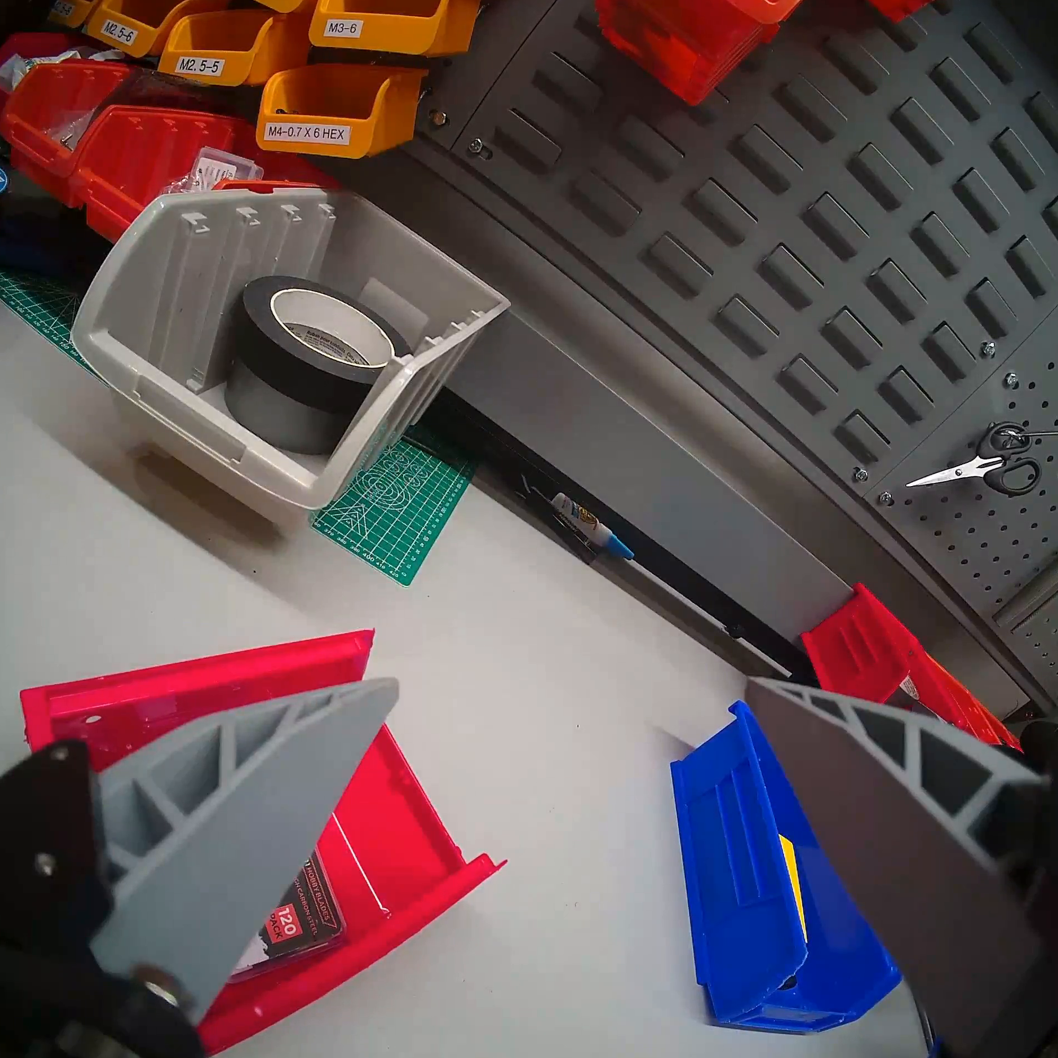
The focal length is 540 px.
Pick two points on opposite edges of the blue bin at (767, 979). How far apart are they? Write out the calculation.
Physical span ≈ 19.7 cm
Edge pixels: (674, 762), (827, 1029)
Apparent span = √((827 − 674)² + (1029 − 762)²) = 308 px
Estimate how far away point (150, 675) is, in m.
0.15
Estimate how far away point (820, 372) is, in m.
0.43
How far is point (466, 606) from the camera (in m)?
0.38
